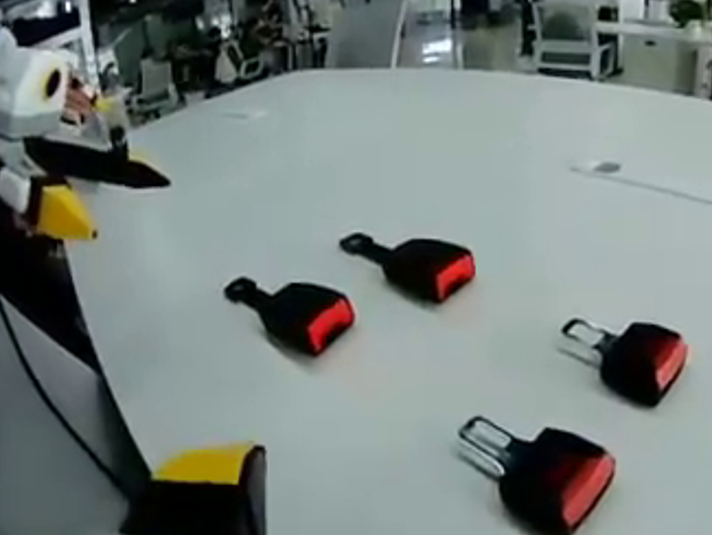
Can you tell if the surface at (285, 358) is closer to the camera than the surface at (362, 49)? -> yes
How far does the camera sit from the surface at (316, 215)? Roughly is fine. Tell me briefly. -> I'd estimate 57 cm.
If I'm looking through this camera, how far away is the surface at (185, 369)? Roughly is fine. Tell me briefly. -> Estimated at 37 cm.
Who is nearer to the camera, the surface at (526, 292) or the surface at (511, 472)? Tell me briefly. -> The closer one is the surface at (511, 472).
